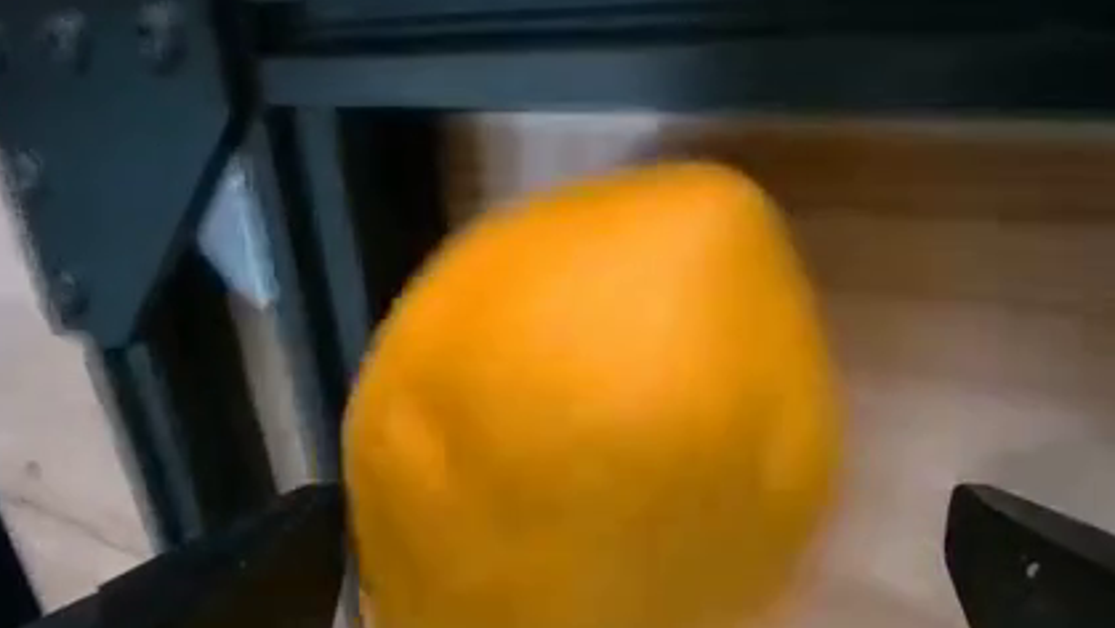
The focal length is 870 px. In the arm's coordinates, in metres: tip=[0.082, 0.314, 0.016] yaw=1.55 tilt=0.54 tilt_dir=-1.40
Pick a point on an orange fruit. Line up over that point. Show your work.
Orange fruit: pixel (586, 469)
Going straight down, the gripper lands at: (657, 530)
Error right in the image ≈ 0.003 m
Error up in the image ≈ 0.021 m
Image right, in the arm's axes = (cos(yaw), sin(yaw)) = (cos(1.55), sin(1.55)) = (0.021, 1.000)
Image up, in the arm's axes = (-sin(yaw), cos(yaw)) = (-1.000, 0.021)
Move = error right * image right + error up * image up = 0.003 * (0.021, 1.000) + 0.021 * (-1.000, 0.021) = (-0.021, 0.003) m
Target = tip + move = (0.082, 0.314) + (-0.021, 0.003) = (0.061, 0.317) m
Distance to move = sqrt((-0.021)^2 + 0.003^2) = 0.021 m
Lined up to begin with (within 0.02 m)? 0.021 >= 0.02, so no
